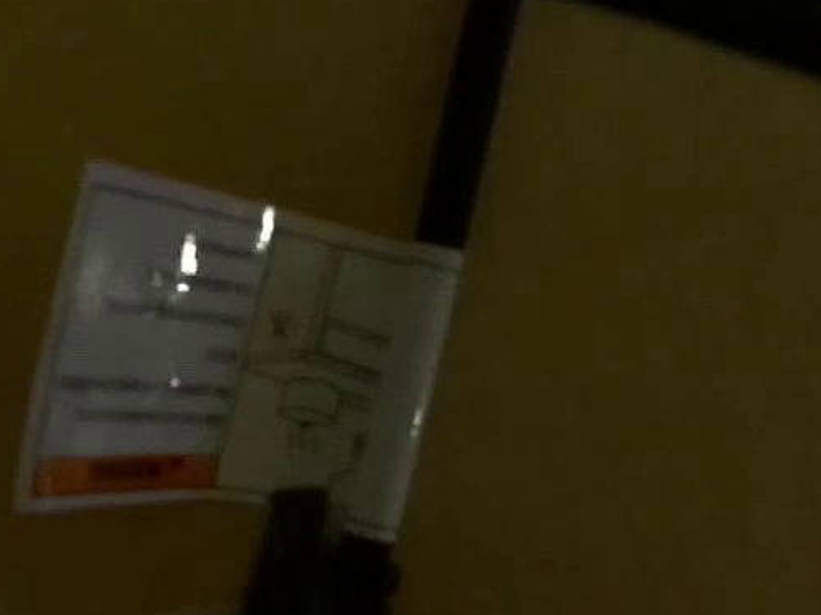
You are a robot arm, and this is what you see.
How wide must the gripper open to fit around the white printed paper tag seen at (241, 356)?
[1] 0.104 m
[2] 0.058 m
2
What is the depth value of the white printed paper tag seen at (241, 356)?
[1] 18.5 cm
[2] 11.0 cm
1
